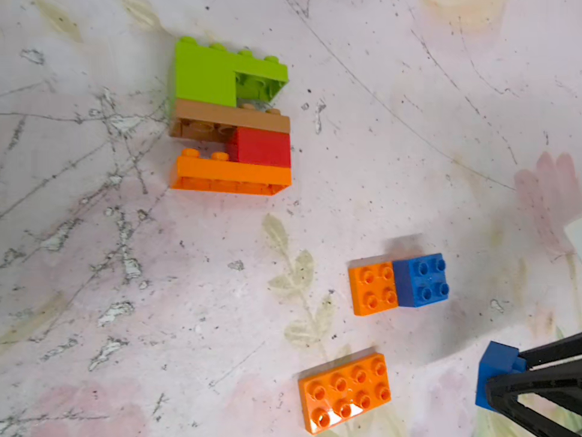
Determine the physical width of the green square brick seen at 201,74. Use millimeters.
I'd put it at 29 millimeters.

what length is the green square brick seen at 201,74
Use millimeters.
64 millimeters.

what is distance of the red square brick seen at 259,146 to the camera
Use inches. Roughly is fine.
9 inches, roughly.

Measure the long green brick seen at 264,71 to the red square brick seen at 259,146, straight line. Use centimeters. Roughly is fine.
Around 4 centimeters, point to point.

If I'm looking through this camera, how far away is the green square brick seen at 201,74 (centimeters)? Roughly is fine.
I'd estimate 21 centimeters.

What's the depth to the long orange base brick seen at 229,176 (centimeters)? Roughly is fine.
I'd estimate 22 centimeters.

